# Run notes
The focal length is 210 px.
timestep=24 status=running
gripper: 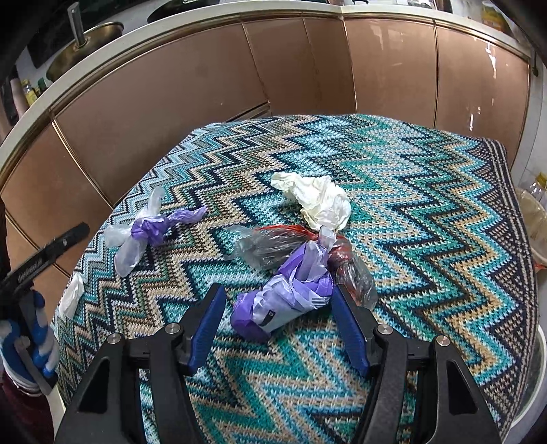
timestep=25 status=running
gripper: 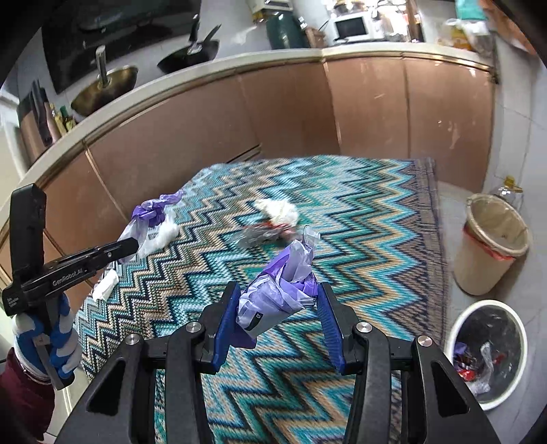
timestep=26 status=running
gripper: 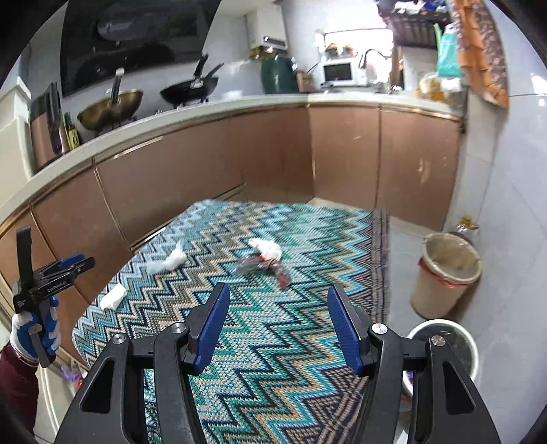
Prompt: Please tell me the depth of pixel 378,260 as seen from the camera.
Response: 362 mm.

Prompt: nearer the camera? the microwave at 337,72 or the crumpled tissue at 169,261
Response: The crumpled tissue.

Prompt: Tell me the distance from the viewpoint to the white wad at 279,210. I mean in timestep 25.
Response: 305 mm.

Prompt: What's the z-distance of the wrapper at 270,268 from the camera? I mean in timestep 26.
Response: 385 mm.

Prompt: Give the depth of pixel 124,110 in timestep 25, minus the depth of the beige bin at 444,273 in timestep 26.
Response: -119 mm.

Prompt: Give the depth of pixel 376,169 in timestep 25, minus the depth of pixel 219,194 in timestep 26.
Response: -500 mm.

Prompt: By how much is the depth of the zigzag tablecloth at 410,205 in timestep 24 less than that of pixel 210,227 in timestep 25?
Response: 193 mm.

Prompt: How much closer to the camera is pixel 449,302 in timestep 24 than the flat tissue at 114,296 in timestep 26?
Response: 228 mm.

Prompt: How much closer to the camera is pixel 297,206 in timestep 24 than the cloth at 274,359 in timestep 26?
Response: 51 mm.

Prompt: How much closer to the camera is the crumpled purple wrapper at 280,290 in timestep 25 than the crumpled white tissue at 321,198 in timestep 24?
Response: 56 mm.

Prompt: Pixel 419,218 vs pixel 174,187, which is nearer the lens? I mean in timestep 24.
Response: Pixel 419,218.

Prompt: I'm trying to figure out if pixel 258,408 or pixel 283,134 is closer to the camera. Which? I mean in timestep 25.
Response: Pixel 258,408.

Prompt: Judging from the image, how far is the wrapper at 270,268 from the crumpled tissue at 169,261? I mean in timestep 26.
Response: 219 mm.

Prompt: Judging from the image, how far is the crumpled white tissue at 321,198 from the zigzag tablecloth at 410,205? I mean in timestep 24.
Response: 85 mm.

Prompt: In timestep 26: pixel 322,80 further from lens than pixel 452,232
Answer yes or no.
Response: Yes.

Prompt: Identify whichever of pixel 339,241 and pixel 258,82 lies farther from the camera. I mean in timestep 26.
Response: Pixel 258,82.

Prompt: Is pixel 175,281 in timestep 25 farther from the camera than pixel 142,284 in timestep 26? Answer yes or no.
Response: No.

